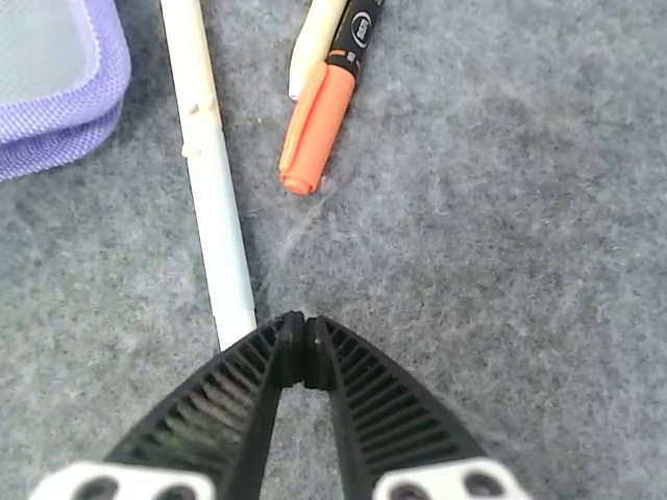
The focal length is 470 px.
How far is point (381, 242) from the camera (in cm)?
14.4
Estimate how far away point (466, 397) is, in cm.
13.7
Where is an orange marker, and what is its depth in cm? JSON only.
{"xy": [328, 104], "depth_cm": 14.1}
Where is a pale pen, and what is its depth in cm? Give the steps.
Pixel: (210, 177)
Opposite edges: (189, 176), (230, 168)
Size in the image = √((230 - 189)² + (176 - 168)²) = 42 px
Physical size ≈ 1.2 cm
Depth = focal length × physical size / size in the image = 470 × 1.2 / 42 = 13.4 cm
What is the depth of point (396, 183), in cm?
14.7
